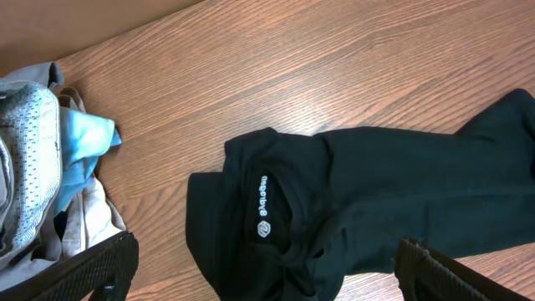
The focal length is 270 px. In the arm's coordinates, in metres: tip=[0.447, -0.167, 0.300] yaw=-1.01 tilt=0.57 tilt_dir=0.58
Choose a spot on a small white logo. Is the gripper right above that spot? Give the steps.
Small white logo: at (264, 227)
Going straight down, the gripper lands at: (269, 199)
Error right in the image ~ -0.005 m
Error up in the image ~ -0.033 m
Image right, in the arm's axes = (cos(yaw), sin(yaw)) = (cos(-1.01), sin(-1.01)) = (0.532, -0.847)
Image up, in the arm's axes = (-sin(yaw), cos(yaw)) = (0.847, 0.532)
Move = error right * image right + error up * image up = -0.005 * (0.532, -0.847) + (-0.033) * (0.847, 0.532) = (-0.031, -0.013) m
Goal = tip + move = (0.447, -0.167) + (-0.031, -0.013) = (0.416, -0.180) m
Distance to move = sqrt((-0.031)**2 + (-0.013)**2) = 0.034 m
Lined up (within 0.02 m)? 0.034 >= 0.02, so no
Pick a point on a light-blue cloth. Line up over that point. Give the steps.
Light-blue cloth: at (89, 135)
Going straight down, the gripper lands at: (269, 199)
Error right in the image ~ -0.241 m
Error up in the image ~ 0.082 m
Image right, in the arm's axes = (cos(yaw), sin(yaw)) = (cos(-1.01), sin(-1.01)) = (0.532, -0.847)
Image up, in the arm's axes = (-sin(yaw), cos(yaw)) = (0.847, 0.532)
Move = error right * image right + error up * image up = -0.241 * (0.532, -0.847) + 0.082 * (0.847, 0.532) = (-0.059, 0.248) m
Goal = tip + move = (0.447, -0.167) + (-0.059, 0.248) = (0.388, 0.081) m
Distance to move = sqrt((-0.059)**2 + 0.248**2) = 0.255 m
Lined up to begin with (within 0.02 m)? 0.255 >= 0.02, so no
